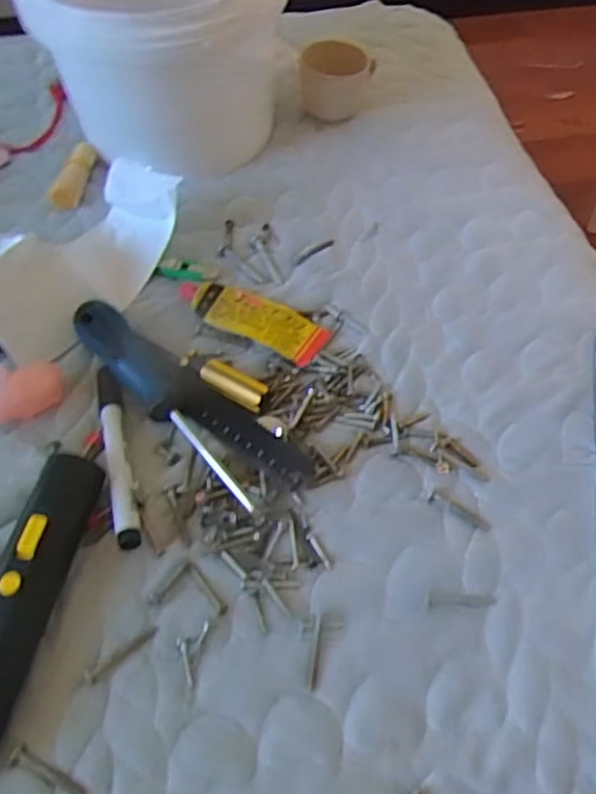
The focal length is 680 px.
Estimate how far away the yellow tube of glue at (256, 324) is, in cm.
49.5
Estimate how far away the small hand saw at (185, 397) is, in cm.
44.9
